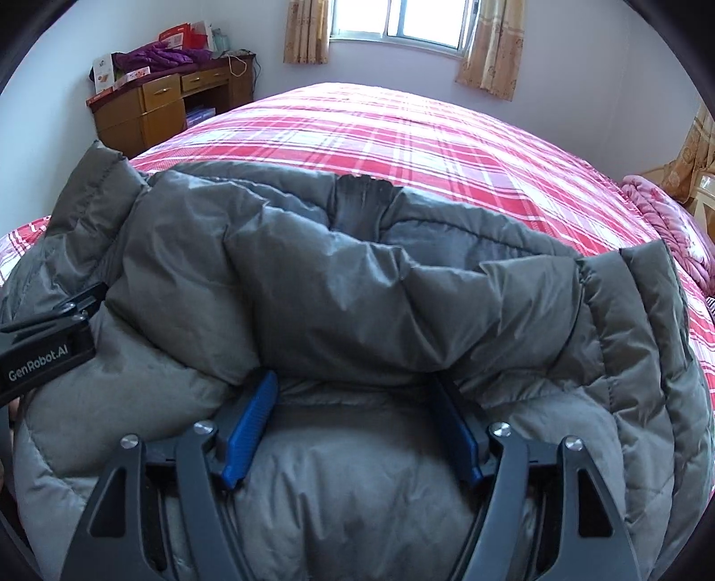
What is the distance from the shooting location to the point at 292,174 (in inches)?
5.68

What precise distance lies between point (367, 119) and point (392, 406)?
0.522m

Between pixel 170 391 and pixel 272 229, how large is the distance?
7.9 centimetres

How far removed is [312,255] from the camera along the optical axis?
0.100m

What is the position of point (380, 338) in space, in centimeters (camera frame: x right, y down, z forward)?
(1.2, 1.2, 10.0)

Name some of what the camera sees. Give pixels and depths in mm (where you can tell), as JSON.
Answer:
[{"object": "pink blanket", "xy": [661, 223]}, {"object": "curtained window", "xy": [397, 22]}, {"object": "jacket", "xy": [357, 286], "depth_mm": 101}]

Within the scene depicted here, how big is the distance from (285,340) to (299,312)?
0.046 feet

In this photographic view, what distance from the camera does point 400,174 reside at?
26.4 cm

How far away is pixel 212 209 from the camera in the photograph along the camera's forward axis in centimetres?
11.2

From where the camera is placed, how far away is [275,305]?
10.2 cm

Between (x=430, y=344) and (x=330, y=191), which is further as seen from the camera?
(x=330, y=191)

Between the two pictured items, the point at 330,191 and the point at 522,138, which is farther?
the point at 522,138

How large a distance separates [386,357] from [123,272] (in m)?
0.136

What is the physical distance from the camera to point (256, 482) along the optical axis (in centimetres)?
7.5

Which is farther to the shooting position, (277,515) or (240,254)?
(240,254)

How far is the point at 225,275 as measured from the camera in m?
0.106

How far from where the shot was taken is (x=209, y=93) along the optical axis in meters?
1.294

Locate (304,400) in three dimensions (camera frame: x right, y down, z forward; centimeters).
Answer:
(-1.8, 4.1, 11.1)
